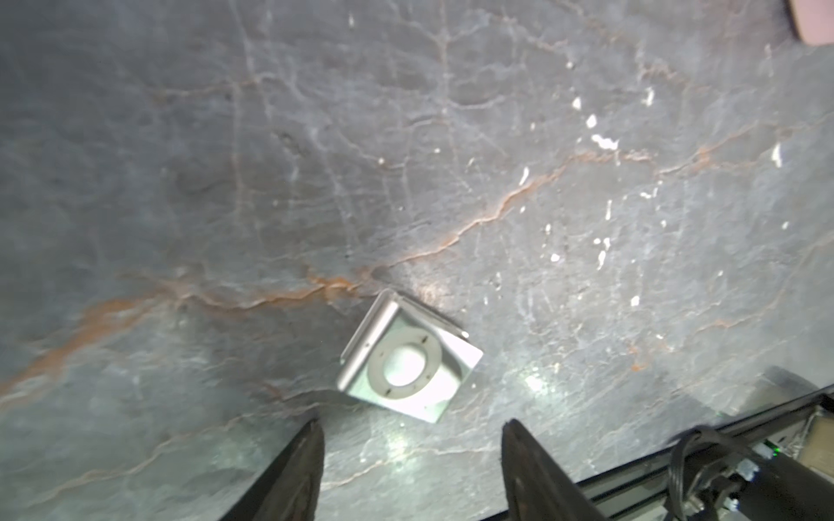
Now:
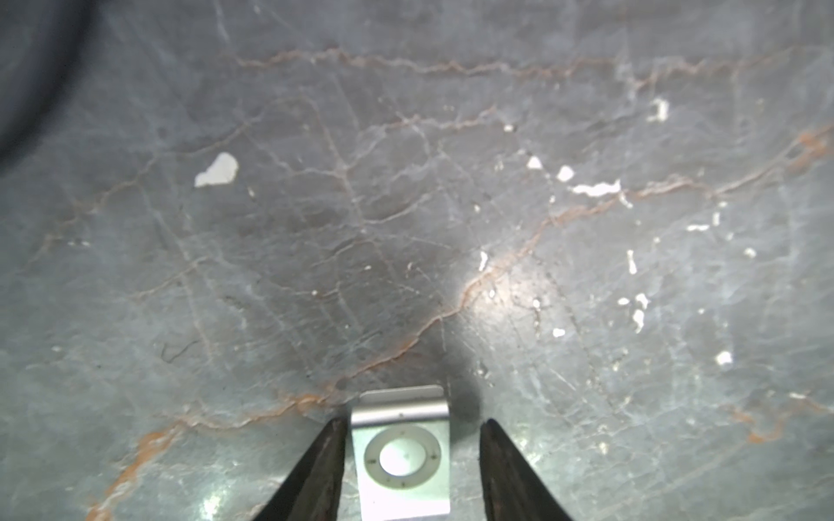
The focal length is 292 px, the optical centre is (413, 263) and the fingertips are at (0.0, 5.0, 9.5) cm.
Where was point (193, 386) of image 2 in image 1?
[201, 242]
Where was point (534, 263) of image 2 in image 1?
[555, 191]
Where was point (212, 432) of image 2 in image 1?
[208, 310]
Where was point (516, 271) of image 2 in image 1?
[543, 194]
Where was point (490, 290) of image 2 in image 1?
[522, 206]
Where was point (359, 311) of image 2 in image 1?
[417, 195]
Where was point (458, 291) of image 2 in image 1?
[500, 199]
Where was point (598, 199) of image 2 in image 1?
[603, 151]
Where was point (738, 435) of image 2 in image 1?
[628, 364]
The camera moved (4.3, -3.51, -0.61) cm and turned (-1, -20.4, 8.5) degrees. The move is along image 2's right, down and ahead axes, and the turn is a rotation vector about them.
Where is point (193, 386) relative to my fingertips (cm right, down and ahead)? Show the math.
In image 1: (201, 242)
Lens distortion: small
Without the rotation = (201, 242) rotated by (1, 20.4, -8.5) degrees = (330, 260)
Shift in x = 330 - 193 = 137 px
Pixels from centre = 330 - 413 = -83 px
Depth = (focal length * move right - pixels from centre * move ahead) / shift = (292 * 4.3 - (-83) * (-0.61)) / 137 = (1255.6 - 50.63) / 137 = 1204.97 / 137 = 8.8 cm
Right of the camera ≈ -6.7 cm
Down from the camera ≈ 3.5 cm
From the fingertips = (right, down, depth) - fingertips = (-6.7, 3.5, 8.8) - (0.0, 5.0, 9.5) = (-6.7, -1.5, -0.7) cm
Would closing now pinch that exact spot? no
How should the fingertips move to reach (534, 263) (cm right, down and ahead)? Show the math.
In image 1: (555, 191)
Lens distortion: small
Without the rotation = (555, 191) rotated by (1, 20.4, -8.5) degrees = (701, 128)
Shift in x = 701 - 534 = 167 px
Pixels from centre = 701 - 413 = 288 px
Depth = (focal length * move right - pixels from centre * move ahead) / shift = (292 * 4.3 - 288 * (-0.61)) / 167 = (1255.6 - (-175.68)) / 167 = 1431.28 / 167 = 8.6 cm
Right of the camera = (x - centre x) * depth / focal length = (534 - 413) * 8.6 / 292 = 3.6 cm
Down from the camera = (y - centre y) * depth / focal length = (263 - 263) * 8.6 / 292 = 0.0 cm
From the fingertips = (right, down, depth) - fingertips = (3.6, 0.0, 8.6) - (0.0, 5.0, 9.5) = (3.6, -5.0, -0.9) cm
Would closing now pinch that exact spot? no
